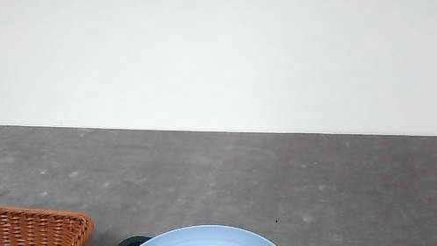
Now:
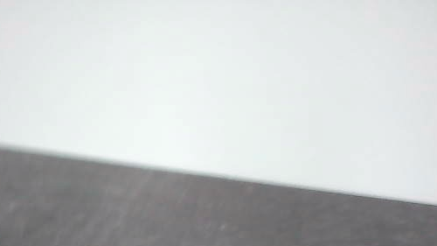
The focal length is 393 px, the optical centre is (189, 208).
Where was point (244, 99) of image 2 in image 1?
[335, 43]
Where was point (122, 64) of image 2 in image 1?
[198, 26]
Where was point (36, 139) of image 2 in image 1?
[120, 117]
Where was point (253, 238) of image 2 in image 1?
[359, 197]
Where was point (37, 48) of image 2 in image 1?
[112, 24]
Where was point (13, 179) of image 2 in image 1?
[104, 159]
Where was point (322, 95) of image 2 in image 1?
[431, 26]
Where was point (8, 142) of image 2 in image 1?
[95, 123]
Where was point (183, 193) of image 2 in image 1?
[273, 155]
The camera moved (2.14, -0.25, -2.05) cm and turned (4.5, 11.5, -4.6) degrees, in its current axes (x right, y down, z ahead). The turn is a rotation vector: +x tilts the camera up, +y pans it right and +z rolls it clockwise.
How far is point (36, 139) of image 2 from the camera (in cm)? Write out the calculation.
Match in image 1: (120, 117)
Lens distortion: small
Without the rotation = (120, 117) rotated by (-4.5, -11.5, 4.6) degrees = (43, 136)
Parallax in x = 43 - 36 = 7 px, too small to triangulate
Depth by eye ≈ 84.4 cm
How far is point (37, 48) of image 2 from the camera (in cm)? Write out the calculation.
Match in image 1: (112, 24)
Lens distortion: small
Without the rotation = (112, 24) rotated by (-4.5, -11.5, 4.6) degrees = (44, 42)
Parallax in x = 44 - 37 = 7 px, too small to triangulate
Depth by eye ≈ 75.5 cm
